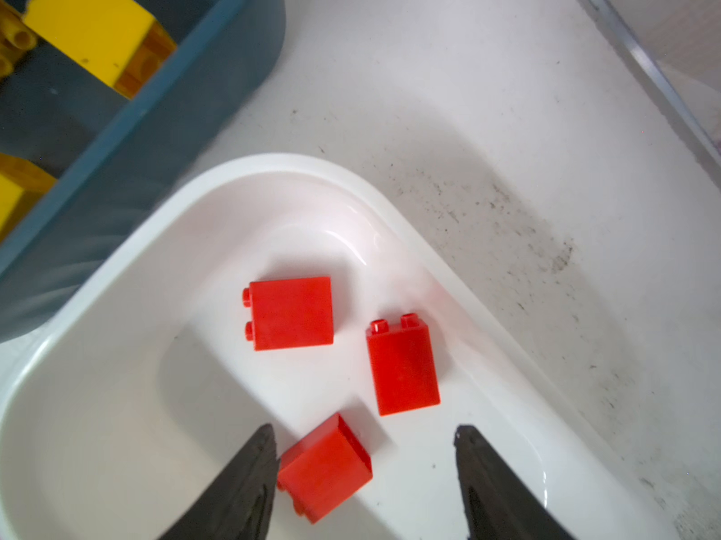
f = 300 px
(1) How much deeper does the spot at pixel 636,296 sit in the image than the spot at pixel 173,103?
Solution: 3 inches.
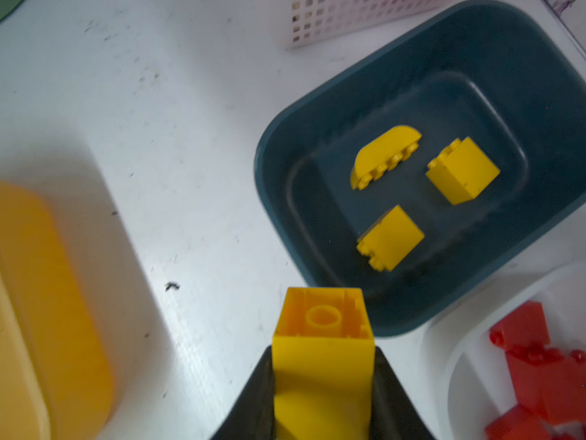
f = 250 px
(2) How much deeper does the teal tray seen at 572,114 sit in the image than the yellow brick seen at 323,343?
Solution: 4 inches.
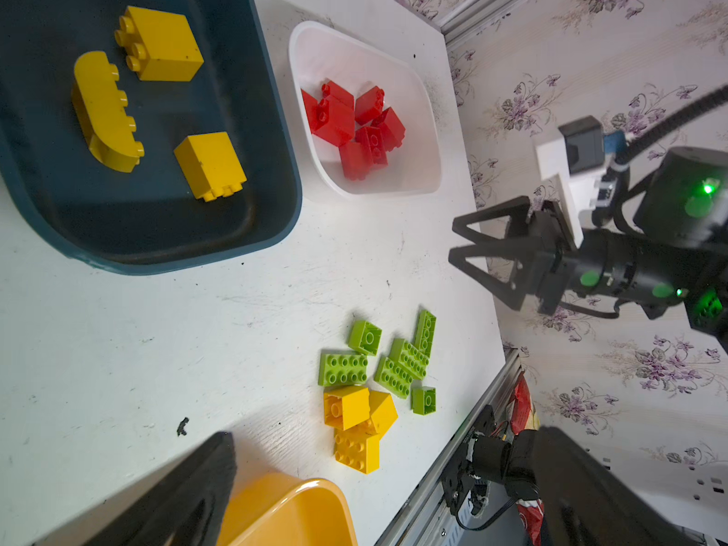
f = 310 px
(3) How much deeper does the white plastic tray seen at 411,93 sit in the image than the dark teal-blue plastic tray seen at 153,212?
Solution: 8 inches.
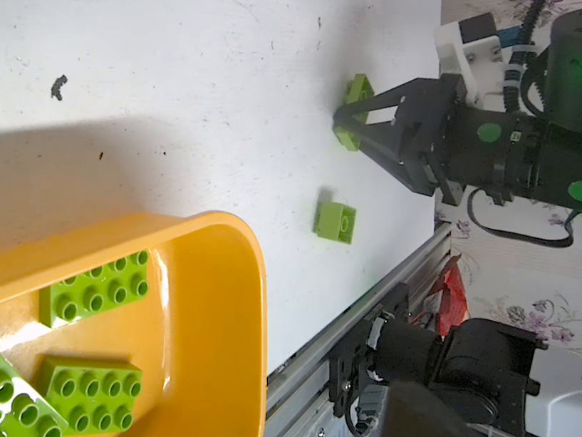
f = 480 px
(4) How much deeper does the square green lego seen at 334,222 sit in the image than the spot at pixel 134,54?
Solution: 8 inches.
